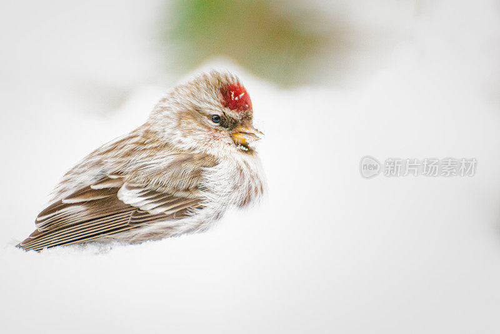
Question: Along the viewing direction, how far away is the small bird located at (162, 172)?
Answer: around 15.1 cm

